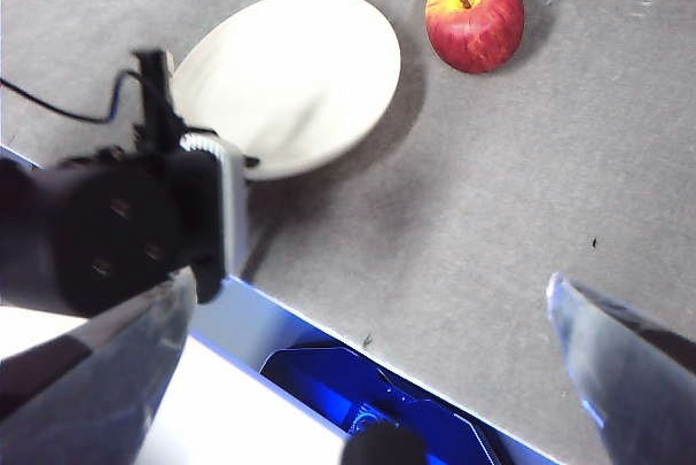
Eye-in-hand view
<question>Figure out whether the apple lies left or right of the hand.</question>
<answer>It's right for the apple.</answer>
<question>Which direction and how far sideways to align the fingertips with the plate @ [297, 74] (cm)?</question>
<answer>6.8 cm to the left, more or less.</answer>
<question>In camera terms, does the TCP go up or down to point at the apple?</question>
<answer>Up from the camera's view.</answer>
